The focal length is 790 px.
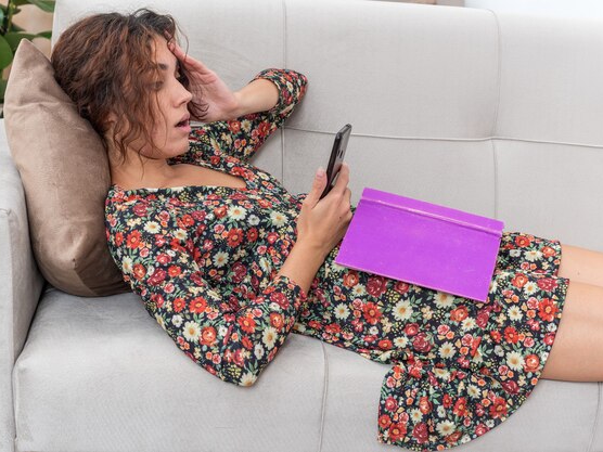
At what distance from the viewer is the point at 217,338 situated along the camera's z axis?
120cm

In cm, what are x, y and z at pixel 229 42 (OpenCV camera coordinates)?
(-16, -40, 172)

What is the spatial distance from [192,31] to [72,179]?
525 millimetres

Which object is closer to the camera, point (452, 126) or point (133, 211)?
point (133, 211)

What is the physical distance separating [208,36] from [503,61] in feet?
2.20

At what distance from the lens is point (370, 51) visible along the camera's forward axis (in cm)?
177

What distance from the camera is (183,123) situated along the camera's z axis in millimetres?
1422

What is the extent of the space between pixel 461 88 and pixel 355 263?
0.63m

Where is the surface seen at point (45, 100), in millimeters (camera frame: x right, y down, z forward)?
(-448, -220, 1375)

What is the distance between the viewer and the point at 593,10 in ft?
8.06

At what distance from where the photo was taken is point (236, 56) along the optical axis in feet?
5.67

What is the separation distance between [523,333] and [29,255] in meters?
0.83

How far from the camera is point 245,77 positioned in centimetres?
174

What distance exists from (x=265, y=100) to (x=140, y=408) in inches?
27.3

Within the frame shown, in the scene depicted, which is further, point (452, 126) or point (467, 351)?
point (452, 126)

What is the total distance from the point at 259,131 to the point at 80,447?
2.54 ft

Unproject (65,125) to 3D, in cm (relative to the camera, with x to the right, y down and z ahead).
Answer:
(-41, -17, 137)

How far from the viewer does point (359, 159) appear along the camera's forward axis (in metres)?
1.78

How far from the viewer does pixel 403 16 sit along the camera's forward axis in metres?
1.79

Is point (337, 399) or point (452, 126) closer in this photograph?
point (337, 399)

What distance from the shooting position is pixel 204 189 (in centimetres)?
146
